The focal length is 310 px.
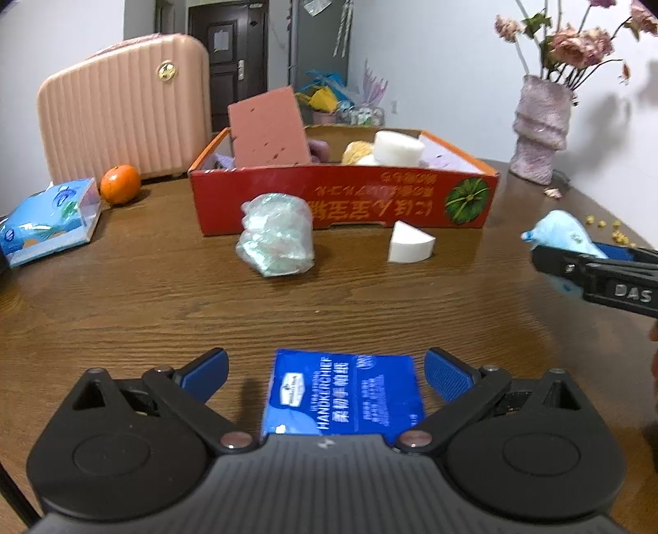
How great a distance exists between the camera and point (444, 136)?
125.6cm

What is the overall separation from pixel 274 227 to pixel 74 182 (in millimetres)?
313

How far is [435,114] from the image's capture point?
1.292m

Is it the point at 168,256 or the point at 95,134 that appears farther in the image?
the point at 95,134

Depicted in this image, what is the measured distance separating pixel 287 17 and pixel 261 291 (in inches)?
190.27

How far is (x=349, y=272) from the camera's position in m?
0.260

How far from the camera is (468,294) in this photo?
0.243m

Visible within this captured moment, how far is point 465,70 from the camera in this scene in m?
0.983

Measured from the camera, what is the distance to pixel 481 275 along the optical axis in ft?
0.874

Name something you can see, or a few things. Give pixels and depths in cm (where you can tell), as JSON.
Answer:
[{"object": "pink sponge", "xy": [269, 129], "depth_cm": 27.3}, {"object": "white wedge", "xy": [409, 242], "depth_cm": 26.5}, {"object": "table", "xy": [123, 312], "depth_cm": 20.7}, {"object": "pink suitcase", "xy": [123, 107], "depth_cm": 33.6}, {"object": "blue wipes pack", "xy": [49, 217]}, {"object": "white round block", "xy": [397, 148], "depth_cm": 32.9}]

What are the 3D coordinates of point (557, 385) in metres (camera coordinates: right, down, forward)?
(0.076, 0.037, 0.076)

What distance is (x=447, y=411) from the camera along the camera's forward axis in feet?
0.233

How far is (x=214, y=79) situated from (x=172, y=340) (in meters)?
4.782

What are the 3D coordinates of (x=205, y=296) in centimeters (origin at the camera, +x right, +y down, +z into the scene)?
(-9.6, 1.7, 22.7)

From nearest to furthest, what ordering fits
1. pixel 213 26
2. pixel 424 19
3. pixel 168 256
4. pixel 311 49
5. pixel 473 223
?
pixel 168 256 < pixel 473 223 < pixel 424 19 < pixel 311 49 < pixel 213 26

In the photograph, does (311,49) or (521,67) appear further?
(311,49)

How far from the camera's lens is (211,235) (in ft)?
0.977
